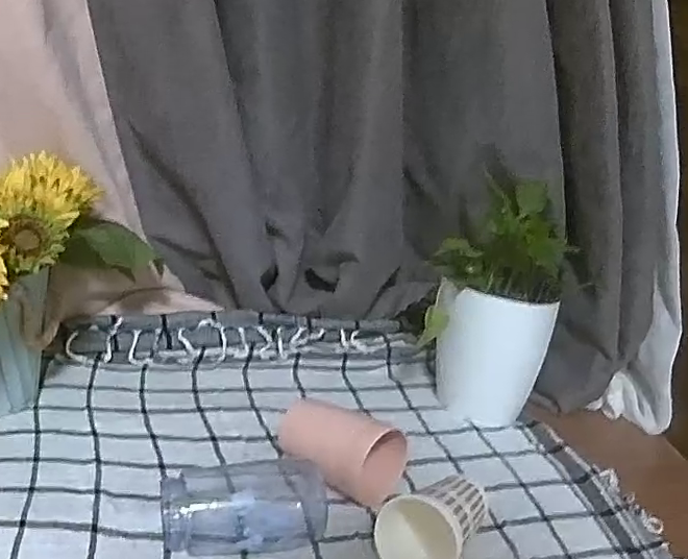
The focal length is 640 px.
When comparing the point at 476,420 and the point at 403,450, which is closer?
the point at 403,450

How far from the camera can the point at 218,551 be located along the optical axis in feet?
1.499

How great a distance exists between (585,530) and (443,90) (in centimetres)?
51.7

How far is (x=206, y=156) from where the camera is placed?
2.371ft

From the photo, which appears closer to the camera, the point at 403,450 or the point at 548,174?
the point at 403,450

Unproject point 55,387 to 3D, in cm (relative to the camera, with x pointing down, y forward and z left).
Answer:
(11.9, 67.9, 33.2)

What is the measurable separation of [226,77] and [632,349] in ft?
1.926

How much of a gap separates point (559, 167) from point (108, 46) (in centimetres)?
54.7

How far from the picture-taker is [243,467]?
542 mm

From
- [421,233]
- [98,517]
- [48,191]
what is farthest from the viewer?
[421,233]

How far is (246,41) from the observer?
0.689 metres

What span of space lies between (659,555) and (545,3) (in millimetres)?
602

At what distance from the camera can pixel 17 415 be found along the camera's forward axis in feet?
1.992

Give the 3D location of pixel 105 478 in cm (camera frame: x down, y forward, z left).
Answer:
(17.6, 52.6, 21.3)

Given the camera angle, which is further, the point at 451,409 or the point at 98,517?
the point at 451,409

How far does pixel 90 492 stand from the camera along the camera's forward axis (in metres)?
0.501

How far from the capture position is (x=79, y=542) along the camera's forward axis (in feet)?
1.435

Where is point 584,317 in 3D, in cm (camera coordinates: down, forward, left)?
(3.0, 77.3, -30.5)

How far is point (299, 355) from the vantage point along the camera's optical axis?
0.813m

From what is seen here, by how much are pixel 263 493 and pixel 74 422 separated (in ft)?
0.772

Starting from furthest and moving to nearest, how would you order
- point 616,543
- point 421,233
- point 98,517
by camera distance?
point 421,233 → point 616,543 → point 98,517

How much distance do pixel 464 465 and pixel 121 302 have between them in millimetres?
465

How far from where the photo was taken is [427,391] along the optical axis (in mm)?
778
